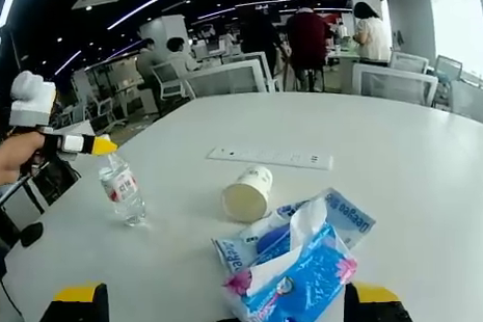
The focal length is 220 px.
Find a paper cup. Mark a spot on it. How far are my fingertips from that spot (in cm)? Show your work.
Where the fingertips would meet: pixel (239, 277), depth ~ 12.8 cm
Paper cup: pixel (245, 197), depth ~ 33.5 cm
Forward = object depth - fingertip depth = 33.5 - 12.8 = 20.7 cm
Right of the fingertips ~ 2.6 cm
Down from the fingertips ~ -4.0 cm
Total distance = sqrt(forward**2 + right**2 + down**2) = sqrt(20.7**2 + 2.6**2 + (-4.0)**2) = 21.2 cm
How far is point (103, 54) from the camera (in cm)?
428.3
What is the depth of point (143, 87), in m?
3.599
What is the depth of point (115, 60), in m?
4.307
